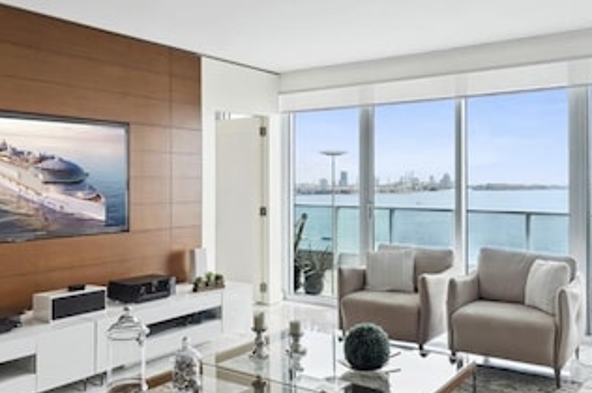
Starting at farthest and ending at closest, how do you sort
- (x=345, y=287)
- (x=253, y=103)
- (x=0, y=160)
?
(x=253, y=103) > (x=345, y=287) > (x=0, y=160)

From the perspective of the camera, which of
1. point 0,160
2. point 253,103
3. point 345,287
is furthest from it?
point 253,103

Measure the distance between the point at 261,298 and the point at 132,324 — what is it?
357 cm

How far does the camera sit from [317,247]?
21.3 ft

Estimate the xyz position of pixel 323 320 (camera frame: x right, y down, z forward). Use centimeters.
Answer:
(27, 119, 550)

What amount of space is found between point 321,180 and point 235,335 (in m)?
2.12

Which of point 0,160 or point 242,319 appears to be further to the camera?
point 242,319

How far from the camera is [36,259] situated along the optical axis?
4131mm

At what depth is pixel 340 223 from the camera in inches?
246

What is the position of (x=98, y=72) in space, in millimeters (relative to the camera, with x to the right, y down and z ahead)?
(-1527, -974, 4530)

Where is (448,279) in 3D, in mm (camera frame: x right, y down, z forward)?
(1144, 618, 4211)

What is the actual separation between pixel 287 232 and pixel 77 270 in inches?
104

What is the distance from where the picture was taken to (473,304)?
4.13 metres

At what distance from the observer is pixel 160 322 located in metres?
4.56

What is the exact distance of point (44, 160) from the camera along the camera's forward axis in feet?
13.7

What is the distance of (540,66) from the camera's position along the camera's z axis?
4.69m

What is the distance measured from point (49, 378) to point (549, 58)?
4.34 metres

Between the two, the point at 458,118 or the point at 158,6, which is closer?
the point at 158,6

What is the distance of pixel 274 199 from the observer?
6292mm

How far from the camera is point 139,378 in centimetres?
280

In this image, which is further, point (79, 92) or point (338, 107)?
point (338, 107)

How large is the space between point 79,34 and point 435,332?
11.6 ft

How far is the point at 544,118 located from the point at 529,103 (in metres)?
0.19
